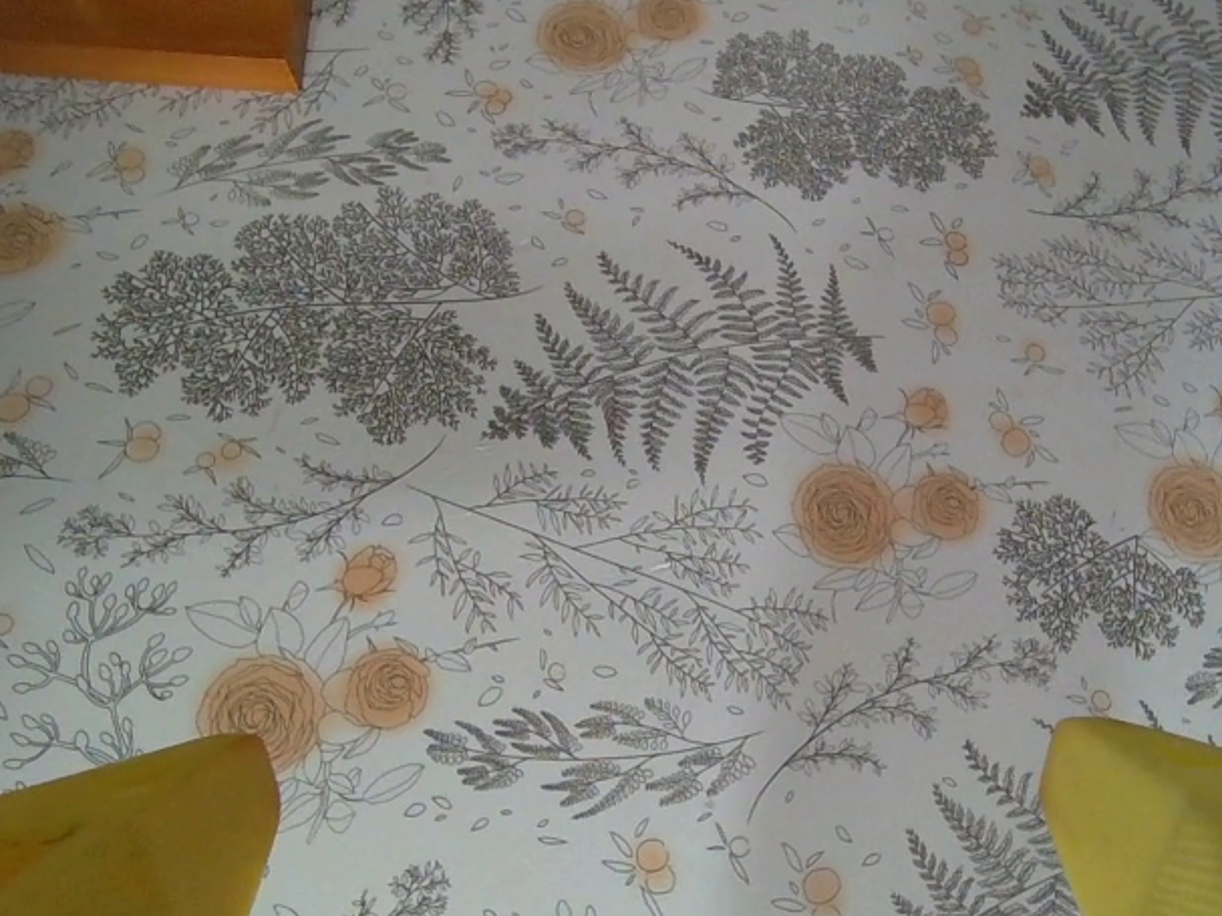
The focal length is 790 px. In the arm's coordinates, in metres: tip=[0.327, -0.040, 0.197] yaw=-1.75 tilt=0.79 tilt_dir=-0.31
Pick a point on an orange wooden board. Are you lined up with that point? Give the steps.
Orange wooden board: pixel (196, 41)
Where the gripper would land, going straight down: (591, 754)
Error right in the picture: about -0.158 m
Error up in the picture: about 0.265 m
Picture right, in the arm's axes = (cos(yaw), sin(yaw)) = (cos(-1.75), sin(-1.75)) = (-0.178, -0.984)
Picture up, in the arm's axes = (-sin(yaw), cos(yaw)) = (0.984, -0.178)
Move = error right * picture right + error up * picture up = -0.158 * (-0.178, -0.984) + 0.265 * (0.984, -0.178) = (0.289, 0.108) m
Target = tip + move = (0.327, -0.040) + (0.289, 0.108) = (0.616, 0.068) m
Distance to move = sqrt(0.289^2 + 0.108^2) = 0.309 m
Lined up (within 0.02 m)? 0.309 >= 0.02, so no
